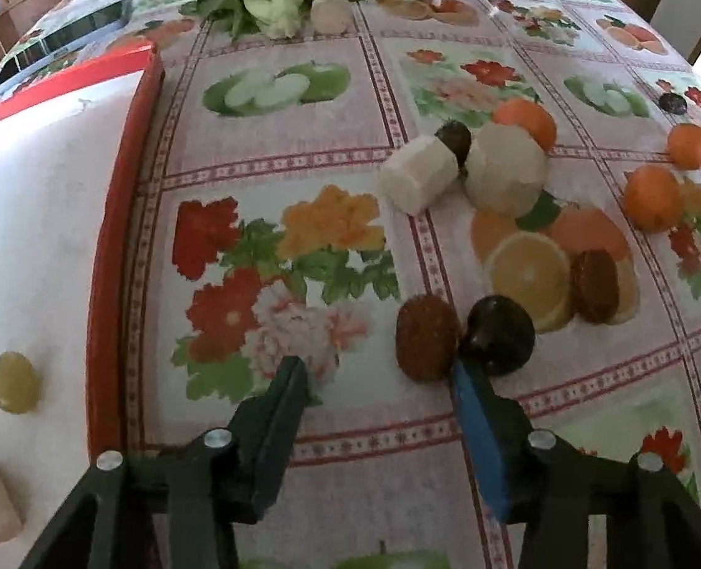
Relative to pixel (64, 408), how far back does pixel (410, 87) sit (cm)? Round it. Just about 8 cm.
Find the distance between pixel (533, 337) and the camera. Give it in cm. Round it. Around 12 cm.
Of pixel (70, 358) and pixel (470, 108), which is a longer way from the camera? Looks like pixel (470, 108).
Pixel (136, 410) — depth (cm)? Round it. Pixel (136, 410) sits about 12 cm away.
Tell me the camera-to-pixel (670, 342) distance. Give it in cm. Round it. It's about 13 cm away.
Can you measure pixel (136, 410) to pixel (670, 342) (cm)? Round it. Approximately 23 cm.
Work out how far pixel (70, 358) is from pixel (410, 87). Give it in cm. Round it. Roughly 22 cm.
